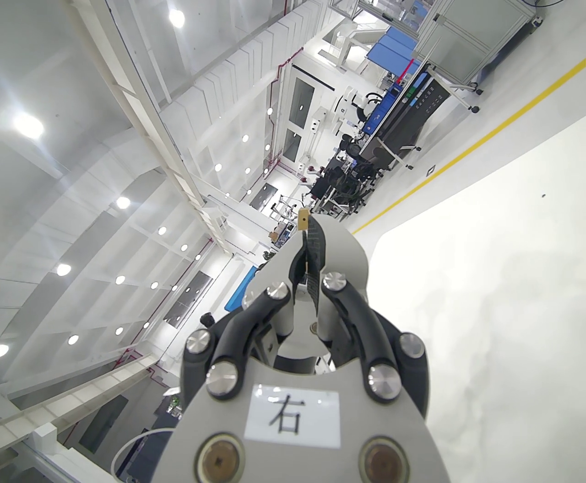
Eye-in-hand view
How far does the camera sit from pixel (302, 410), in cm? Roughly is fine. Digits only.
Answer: 6
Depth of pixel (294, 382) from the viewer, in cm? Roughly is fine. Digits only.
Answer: 7
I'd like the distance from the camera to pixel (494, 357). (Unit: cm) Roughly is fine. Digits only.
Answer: 22
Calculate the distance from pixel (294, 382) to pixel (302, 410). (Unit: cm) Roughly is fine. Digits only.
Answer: 1
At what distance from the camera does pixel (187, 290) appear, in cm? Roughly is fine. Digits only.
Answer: 737
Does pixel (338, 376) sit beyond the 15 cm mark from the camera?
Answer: no
